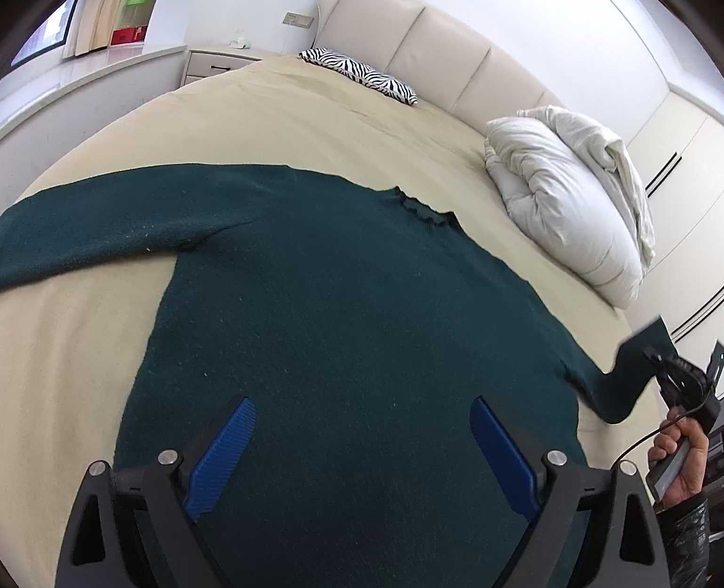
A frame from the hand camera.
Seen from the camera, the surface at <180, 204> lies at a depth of 0.223 meters.
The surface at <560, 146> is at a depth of 0.560 meters.
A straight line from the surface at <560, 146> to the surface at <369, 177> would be 0.569 meters long.
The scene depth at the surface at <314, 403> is 0.175 meters.
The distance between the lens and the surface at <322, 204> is 0.305 meters.
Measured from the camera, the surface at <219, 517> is 0.107 meters away.
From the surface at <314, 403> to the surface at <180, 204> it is 0.212 meters.
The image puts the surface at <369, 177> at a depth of 0.418 meters.
